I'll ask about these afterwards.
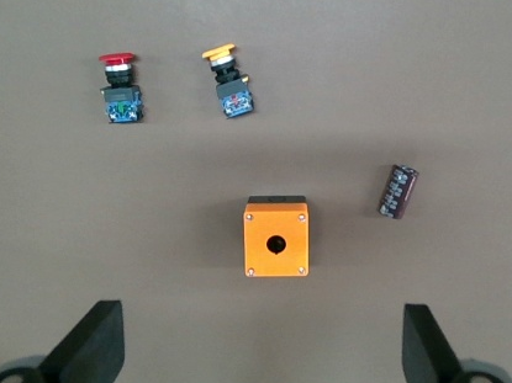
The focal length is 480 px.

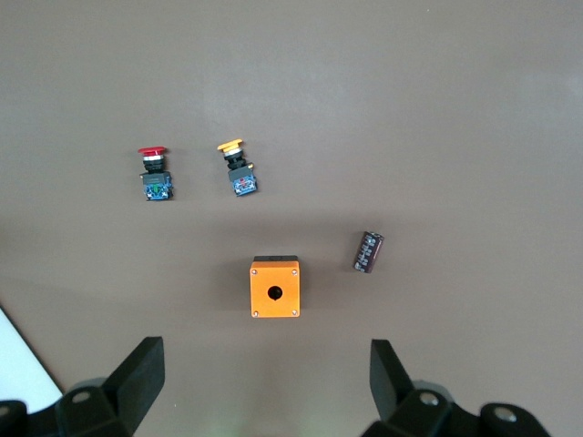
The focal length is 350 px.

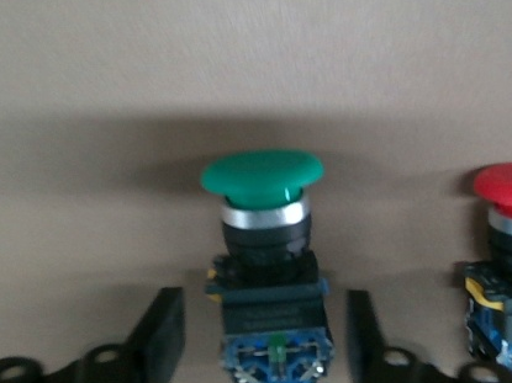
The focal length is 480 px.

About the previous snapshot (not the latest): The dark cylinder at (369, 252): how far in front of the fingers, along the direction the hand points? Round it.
Roughly 15 inches.
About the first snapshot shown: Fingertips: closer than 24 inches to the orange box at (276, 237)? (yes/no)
Yes.
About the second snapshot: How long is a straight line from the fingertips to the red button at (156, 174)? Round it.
Roughly 17 inches.
